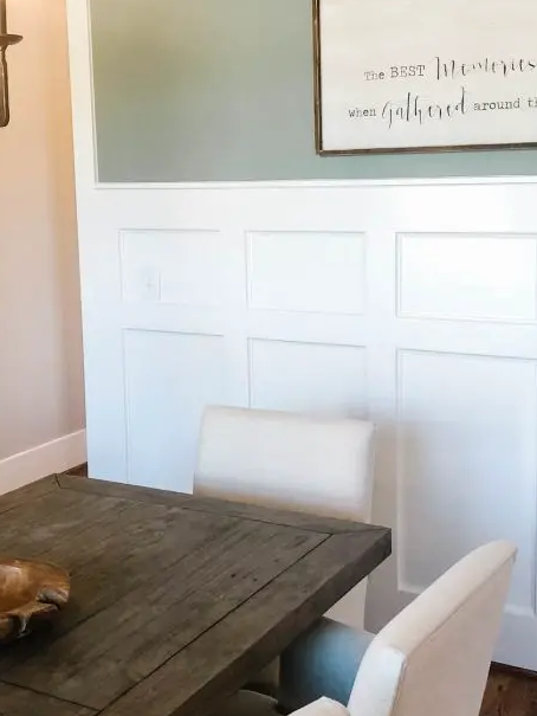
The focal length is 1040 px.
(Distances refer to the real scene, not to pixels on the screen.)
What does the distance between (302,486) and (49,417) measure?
8.53 feet

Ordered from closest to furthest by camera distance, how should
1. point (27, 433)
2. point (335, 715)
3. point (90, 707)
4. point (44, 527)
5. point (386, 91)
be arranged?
point (335, 715) → point (90, 707) → point (44, 527) → point (386, 91) → point (27, 433)

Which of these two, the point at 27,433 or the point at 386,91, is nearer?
the point at 386,91

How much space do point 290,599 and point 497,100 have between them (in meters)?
1.56

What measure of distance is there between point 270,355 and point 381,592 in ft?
2.51

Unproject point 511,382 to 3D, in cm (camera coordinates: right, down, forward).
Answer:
(64, 6, 281)

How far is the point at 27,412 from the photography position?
4.53m

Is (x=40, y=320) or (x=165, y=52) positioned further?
(x=40, y=320)

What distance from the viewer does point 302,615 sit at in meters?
1.66

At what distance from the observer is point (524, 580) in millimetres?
2897

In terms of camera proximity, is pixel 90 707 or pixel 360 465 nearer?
pixel 90 707

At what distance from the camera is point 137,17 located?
3.17 m

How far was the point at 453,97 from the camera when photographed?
274 centimetres

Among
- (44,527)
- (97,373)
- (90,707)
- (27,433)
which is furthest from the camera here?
(27,433)

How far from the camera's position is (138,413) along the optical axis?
341 cm

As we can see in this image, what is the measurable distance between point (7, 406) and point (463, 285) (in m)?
2.32

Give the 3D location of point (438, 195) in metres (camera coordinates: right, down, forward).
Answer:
(0.45, -0.44, 2.80)

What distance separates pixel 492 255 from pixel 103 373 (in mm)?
1366

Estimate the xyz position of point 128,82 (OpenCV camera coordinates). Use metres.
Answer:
(-0.44, -0.87, 3.22)

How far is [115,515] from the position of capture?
82.5 inches

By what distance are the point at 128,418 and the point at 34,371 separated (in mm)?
1265

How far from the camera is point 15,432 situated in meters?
4.47

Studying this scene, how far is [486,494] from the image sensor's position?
2.90 m
